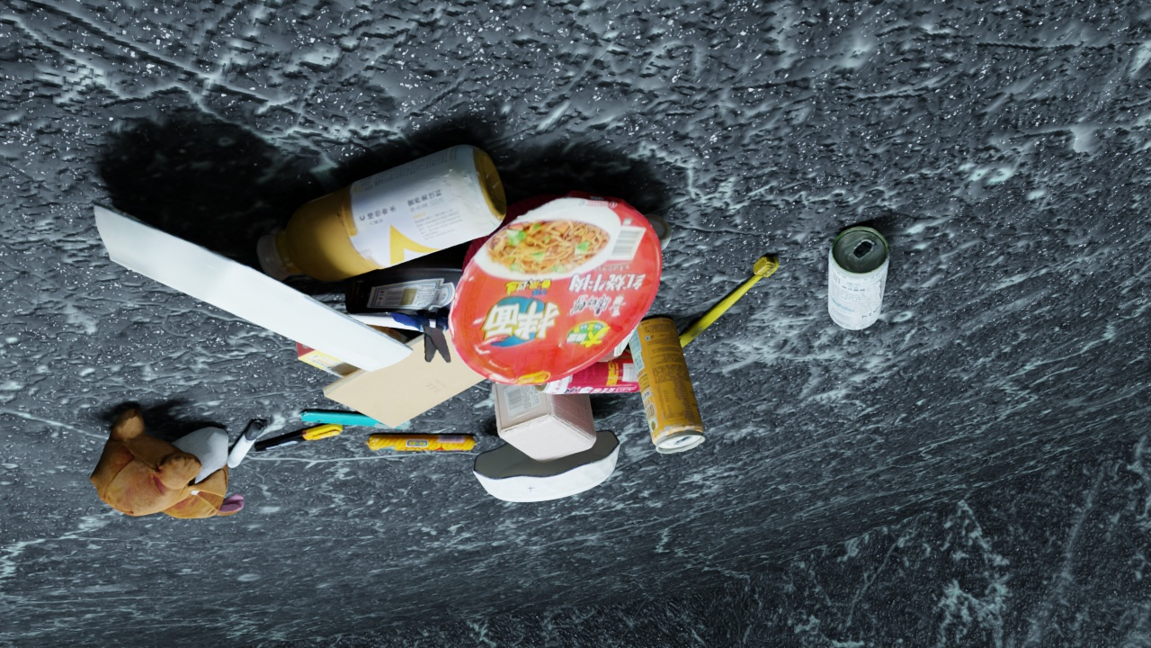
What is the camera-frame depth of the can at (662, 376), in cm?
92.6
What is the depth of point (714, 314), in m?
0.915
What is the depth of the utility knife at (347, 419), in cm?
103.7
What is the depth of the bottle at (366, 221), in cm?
61.8
